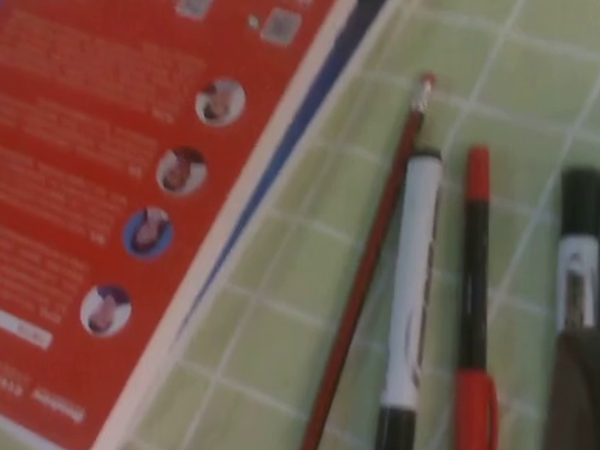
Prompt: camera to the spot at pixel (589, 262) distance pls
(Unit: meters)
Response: 0.36 m

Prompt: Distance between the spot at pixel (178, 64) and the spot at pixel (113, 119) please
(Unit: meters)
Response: 0.04 m

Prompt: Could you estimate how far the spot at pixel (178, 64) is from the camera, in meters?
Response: 0.43 m

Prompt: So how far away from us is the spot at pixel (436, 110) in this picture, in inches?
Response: 16 in

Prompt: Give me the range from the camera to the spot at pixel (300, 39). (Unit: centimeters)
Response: 42 cm

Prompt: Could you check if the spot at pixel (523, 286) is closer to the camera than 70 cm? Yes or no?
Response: yes

